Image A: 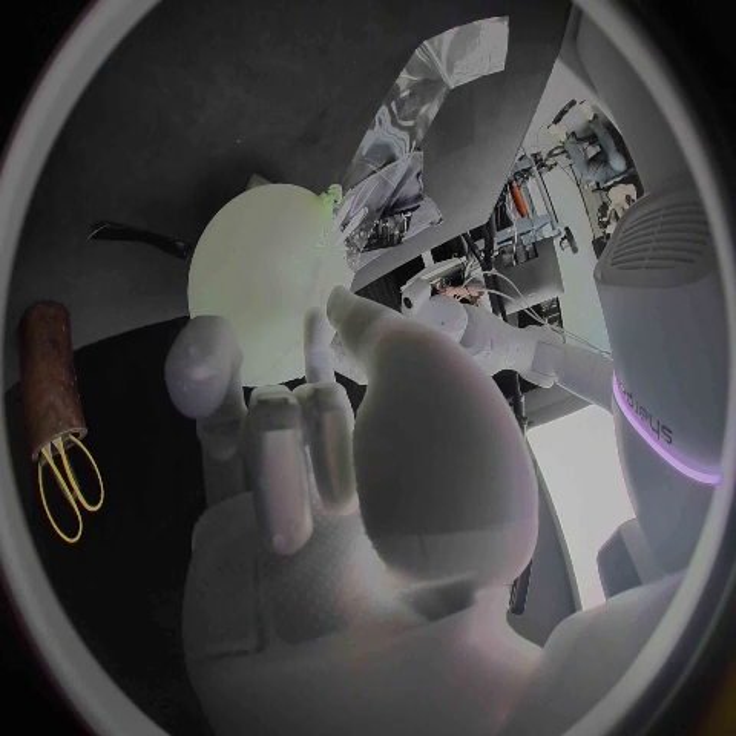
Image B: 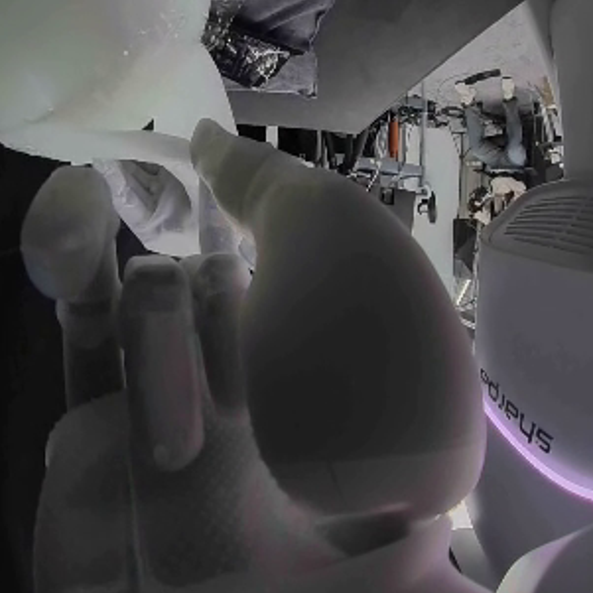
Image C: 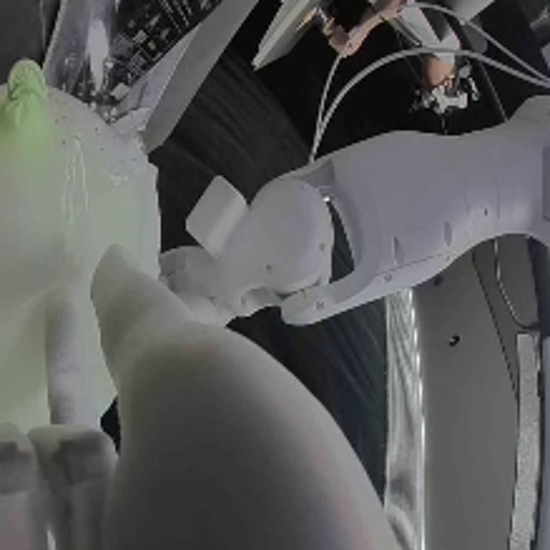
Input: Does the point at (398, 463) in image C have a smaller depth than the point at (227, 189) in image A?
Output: No
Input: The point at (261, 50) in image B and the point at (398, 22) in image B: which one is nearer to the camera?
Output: The point at (398, 22) in image B
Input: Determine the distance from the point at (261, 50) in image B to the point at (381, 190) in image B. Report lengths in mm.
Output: 1313 millimetres
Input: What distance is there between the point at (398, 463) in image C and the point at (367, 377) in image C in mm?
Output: 349 millimetres
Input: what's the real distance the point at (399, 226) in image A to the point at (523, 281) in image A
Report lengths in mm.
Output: 1163 millimetres
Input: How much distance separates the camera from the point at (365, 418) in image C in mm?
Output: 1458 millimetres
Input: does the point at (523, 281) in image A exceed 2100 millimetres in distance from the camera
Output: No
